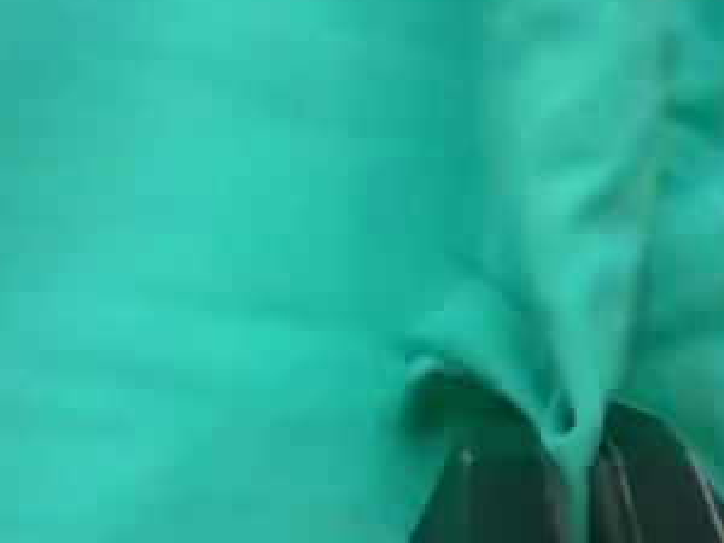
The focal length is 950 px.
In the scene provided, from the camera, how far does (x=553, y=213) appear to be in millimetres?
91

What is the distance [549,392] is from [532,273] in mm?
12

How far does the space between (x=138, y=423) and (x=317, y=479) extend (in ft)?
0.062

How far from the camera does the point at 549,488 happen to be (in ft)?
0.229

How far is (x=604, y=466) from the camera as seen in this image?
0.073m

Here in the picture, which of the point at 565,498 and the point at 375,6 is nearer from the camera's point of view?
the point at 565,498

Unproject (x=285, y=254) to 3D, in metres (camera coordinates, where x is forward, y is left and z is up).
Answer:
(0.103, 0.008, 0.002)

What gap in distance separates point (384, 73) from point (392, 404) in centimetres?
3.7

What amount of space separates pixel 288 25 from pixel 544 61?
3.0 cm

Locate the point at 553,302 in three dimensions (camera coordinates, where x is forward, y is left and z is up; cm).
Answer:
(8.7, -1.8, -0.3)

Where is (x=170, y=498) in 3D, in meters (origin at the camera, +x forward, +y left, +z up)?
(0.094, 0.019, -0.022)

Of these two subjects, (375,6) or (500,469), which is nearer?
(500,469)

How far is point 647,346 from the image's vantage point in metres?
0.092

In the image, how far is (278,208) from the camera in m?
0.104

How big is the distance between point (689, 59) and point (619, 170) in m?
0.018

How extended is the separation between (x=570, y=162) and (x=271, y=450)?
0.135ft

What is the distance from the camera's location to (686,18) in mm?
101

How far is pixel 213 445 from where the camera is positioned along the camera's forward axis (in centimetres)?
9.6

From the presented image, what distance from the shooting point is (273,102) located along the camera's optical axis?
0.107 metres

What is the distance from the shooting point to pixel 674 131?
0.324 feet
